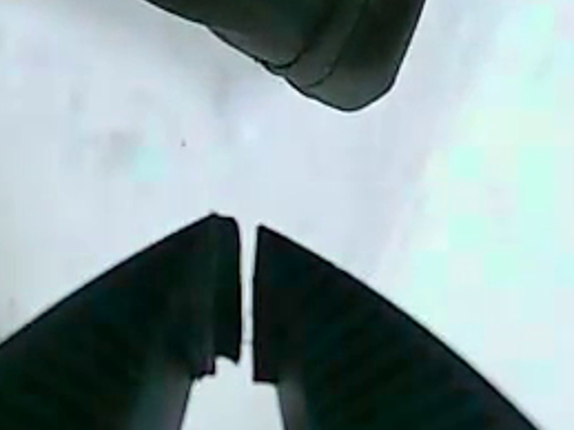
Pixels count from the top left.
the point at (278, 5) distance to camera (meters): 0.20
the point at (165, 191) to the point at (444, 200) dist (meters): 0.07
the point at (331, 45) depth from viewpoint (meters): 0.21
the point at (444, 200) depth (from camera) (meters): 0.24
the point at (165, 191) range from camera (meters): 0.24
